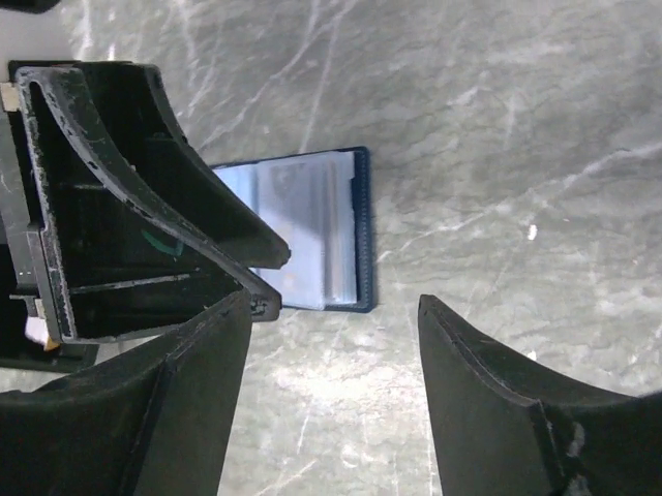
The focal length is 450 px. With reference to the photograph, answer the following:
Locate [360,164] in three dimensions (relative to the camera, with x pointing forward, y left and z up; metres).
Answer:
(0.279, -0.019, 0.052)

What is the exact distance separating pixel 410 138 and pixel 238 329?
17.8 centimetres

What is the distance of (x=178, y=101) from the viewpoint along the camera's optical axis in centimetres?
35.5

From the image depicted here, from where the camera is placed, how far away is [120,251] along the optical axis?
0.587 ft

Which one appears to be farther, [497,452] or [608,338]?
[608,338]

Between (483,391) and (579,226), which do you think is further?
(579,226)

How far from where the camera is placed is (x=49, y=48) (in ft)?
0.556

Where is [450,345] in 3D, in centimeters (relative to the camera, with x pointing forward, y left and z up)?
(9.8, -2.6, -2.1)

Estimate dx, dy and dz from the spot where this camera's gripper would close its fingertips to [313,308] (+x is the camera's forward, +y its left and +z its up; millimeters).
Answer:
(155, 12, -23)

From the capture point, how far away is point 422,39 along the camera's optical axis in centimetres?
26.0

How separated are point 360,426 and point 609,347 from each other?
0.156 meters

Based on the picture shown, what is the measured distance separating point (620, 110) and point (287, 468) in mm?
306

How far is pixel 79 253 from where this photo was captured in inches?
6.73

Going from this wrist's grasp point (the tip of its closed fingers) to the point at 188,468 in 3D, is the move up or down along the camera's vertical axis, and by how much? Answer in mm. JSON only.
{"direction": "down", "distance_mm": 28}

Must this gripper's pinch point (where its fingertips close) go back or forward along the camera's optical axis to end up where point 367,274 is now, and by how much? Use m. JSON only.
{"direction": "forward", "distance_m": 0.131}

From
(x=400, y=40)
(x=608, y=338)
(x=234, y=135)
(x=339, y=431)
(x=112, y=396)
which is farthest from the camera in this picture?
(x=234, y=135)

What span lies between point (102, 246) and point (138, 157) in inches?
2.53

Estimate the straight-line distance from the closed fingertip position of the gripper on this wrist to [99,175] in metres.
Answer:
0.090

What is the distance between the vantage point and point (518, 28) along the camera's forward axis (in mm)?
235

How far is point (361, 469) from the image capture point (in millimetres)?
294

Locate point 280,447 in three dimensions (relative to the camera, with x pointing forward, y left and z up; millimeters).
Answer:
(325, 36, -144)

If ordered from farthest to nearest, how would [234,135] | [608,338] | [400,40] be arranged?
1. [234,135]
2. [400,40]
3. [608,338]

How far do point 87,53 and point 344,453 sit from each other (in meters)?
0.399

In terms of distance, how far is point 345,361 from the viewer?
0.970ft

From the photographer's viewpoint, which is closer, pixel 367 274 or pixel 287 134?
pixel 367 274

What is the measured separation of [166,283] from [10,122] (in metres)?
0.077

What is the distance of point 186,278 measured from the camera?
0.608 ft
